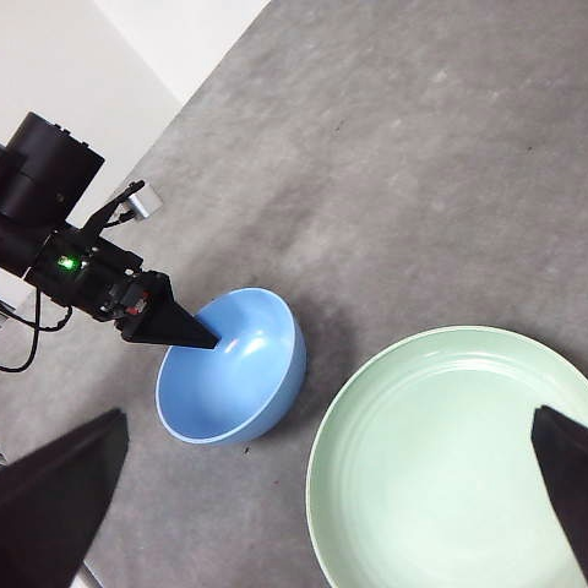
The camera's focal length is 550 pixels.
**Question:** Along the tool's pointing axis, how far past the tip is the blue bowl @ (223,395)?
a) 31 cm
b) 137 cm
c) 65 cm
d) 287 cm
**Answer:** a

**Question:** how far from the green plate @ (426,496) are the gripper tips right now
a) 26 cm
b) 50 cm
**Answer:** a

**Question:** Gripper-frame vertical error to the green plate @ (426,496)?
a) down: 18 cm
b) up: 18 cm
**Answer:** a

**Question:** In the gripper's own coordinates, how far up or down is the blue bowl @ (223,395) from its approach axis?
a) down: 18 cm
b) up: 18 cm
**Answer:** a

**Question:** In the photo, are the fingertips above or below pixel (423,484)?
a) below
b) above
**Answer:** b

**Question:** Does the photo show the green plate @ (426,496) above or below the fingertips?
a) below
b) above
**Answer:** a

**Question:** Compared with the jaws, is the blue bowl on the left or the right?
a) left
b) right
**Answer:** a

